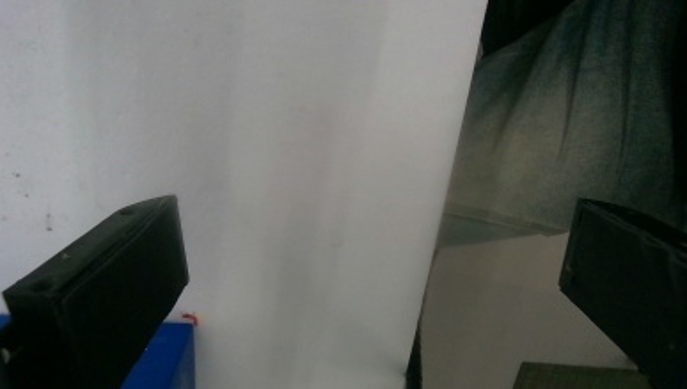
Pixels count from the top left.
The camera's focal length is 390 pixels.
Need depth of point <284, 206> from the camera. No need to be exact. -> around 218 millimetres
Can you tell if point <252, 368> is more than 560 millimetres away from the camera? (Y/N) -> N
Which sits closer to the camera, point <457, 320> or point <158, 109>, in this frame? -> point <158, 109>
I'd like to know the distance between point <457, 320> and point <462, 336>. No need to be exact. -> around 58 millimetres
